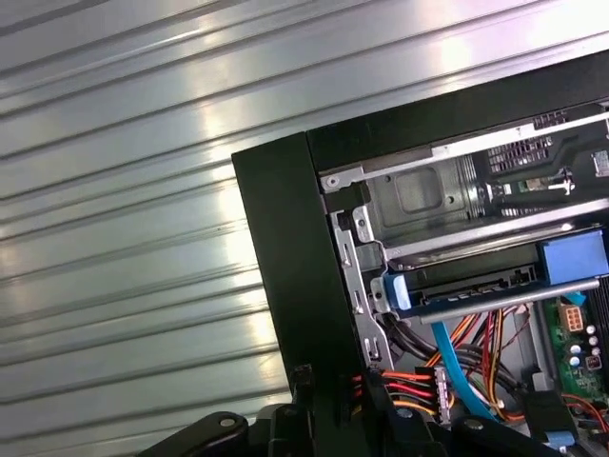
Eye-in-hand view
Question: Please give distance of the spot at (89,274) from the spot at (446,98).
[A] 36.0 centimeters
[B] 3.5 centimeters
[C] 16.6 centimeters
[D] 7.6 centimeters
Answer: A

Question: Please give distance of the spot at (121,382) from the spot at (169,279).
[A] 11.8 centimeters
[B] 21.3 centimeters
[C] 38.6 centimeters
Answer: A

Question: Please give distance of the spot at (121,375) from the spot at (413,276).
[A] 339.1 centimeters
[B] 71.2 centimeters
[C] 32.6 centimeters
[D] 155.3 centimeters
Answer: C

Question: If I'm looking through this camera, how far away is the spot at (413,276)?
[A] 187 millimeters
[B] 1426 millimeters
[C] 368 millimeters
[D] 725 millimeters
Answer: A

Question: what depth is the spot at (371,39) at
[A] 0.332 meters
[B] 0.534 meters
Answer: A

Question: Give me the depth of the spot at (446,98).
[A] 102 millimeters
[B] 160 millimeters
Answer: B

